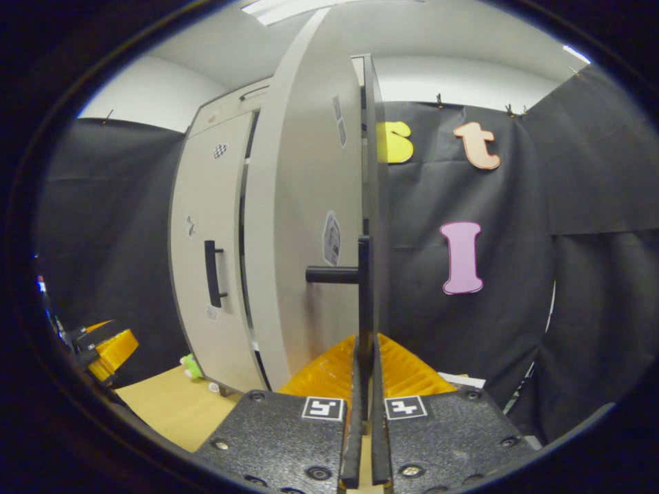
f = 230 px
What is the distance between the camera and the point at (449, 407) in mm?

47 mm

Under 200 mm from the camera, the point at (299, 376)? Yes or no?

yes

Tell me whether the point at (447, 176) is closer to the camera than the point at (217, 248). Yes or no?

no

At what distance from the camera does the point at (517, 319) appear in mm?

626 mm

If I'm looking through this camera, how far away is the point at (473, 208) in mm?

699 mm

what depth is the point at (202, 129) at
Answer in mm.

443 mm

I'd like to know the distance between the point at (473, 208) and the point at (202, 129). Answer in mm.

964 mm

